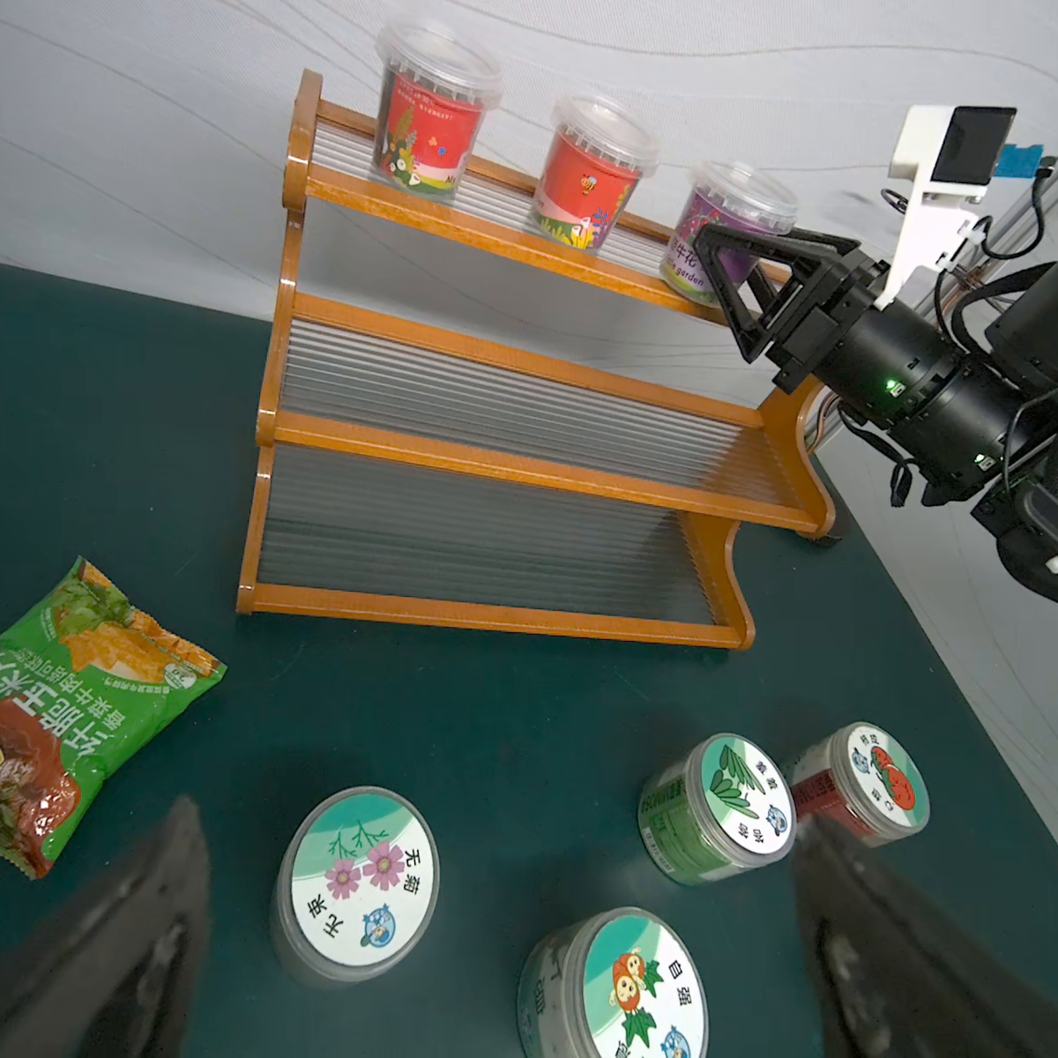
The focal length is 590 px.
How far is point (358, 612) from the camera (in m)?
0.47
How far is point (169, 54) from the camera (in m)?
0.50
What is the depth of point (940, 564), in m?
0.80
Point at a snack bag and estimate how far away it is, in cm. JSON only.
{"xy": [10, 740], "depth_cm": 32.8}
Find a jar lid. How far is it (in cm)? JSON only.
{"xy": [603, 126], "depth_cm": 34.5}
